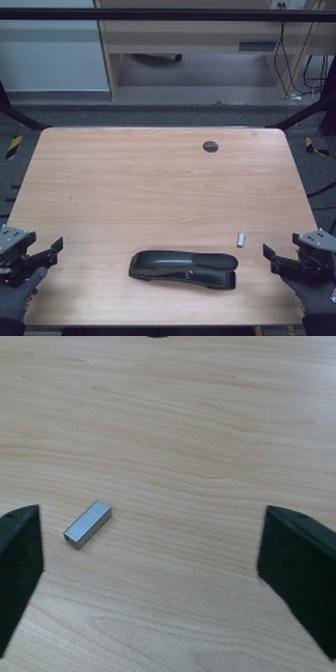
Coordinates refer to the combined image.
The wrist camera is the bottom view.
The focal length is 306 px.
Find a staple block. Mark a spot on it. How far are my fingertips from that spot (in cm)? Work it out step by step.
Where the fingertips would meet: at (148, 521), depth ≈ 11.2 cm
Staple block: at (87, 524), depth ≈ 20.0 cm
Forward = object depth - fingertip depth = 20.0 - 11.2 = 8.8 cm
Right of the fingertips ≈ -3.3 cm
Down from the fingertips ≈ 0.7 cm
Distance = √(forward² + right² + down²) = √(8.8² + (-3.3)² + 0.7²) = 9.4 cm
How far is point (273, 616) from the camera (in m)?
0.165
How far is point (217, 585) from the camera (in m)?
0.178
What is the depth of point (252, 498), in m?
0.217
